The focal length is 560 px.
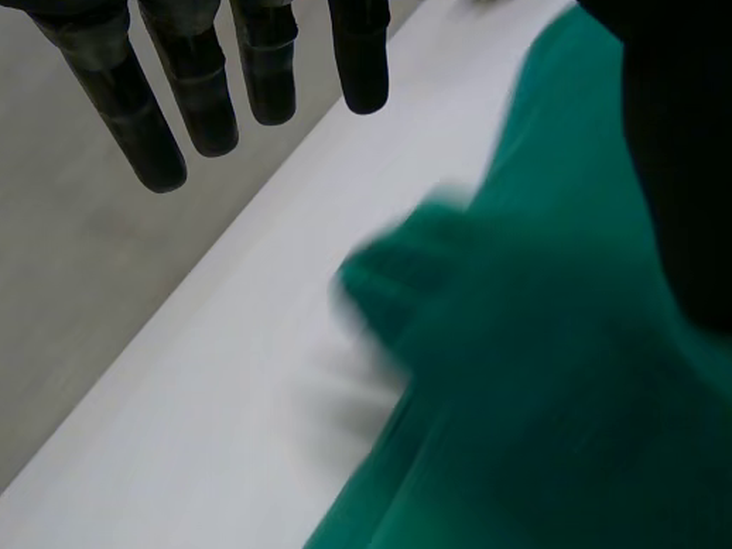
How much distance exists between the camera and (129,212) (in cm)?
63.9

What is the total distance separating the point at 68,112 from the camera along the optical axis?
0.61 meters

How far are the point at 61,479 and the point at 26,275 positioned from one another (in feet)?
0.78

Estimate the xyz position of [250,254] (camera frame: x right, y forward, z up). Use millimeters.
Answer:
(-106, 516, 18)

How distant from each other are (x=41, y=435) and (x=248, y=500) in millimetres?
458

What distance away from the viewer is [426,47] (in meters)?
0.62

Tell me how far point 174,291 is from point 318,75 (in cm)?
35.4

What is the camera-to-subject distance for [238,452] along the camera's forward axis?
0.907ft

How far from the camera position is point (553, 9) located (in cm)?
41.0

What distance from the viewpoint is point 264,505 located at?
9.10 inches

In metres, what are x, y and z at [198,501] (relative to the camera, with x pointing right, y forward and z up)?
(-0.083, 0.269, -0.112)

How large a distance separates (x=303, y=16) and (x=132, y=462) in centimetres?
62.3

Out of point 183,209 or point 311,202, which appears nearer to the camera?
point 311,202

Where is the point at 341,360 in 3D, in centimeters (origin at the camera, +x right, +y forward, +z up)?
(-1.2, 27.0, -4.2)

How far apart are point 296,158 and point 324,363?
1.532ft

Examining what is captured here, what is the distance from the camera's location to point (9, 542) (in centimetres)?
43.3

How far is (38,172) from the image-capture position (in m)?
0.59

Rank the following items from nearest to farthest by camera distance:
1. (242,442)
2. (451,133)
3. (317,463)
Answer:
1. (317,463)
2. (242,442)
3. (451,133)

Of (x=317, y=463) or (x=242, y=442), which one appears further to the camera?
(x=242, y=442)

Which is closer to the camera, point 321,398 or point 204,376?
point 321,398

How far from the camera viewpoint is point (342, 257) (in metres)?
0.35

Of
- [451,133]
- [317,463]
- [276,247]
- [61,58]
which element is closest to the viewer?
[317,463]

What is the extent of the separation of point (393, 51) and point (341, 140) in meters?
0.23
